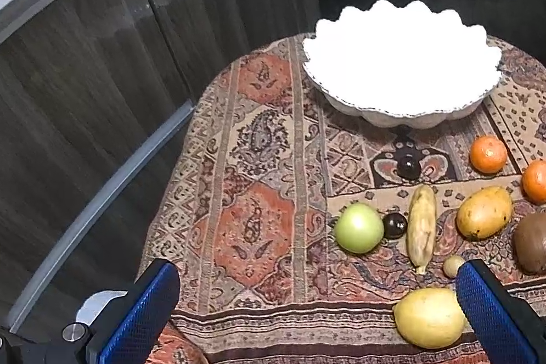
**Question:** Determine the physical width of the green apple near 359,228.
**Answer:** About 0.048 m.

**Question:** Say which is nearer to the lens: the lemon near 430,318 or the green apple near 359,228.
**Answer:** The lemon.

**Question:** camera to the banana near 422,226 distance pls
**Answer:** About 0.319 m.

